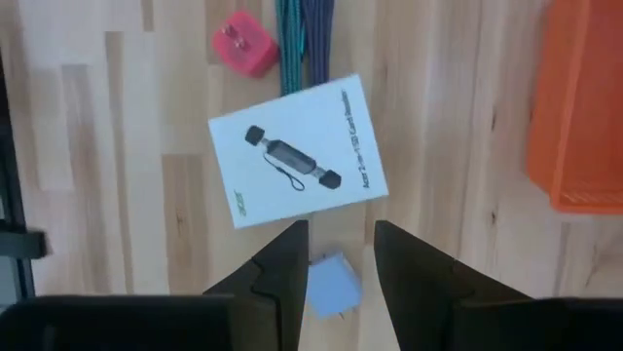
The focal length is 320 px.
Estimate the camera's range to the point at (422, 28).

~9.2in

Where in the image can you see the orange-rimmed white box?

no orange-rimmed white box in this image

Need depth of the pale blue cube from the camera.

~9.7in

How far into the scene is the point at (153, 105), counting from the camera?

~10.4in

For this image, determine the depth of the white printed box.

~8.7in

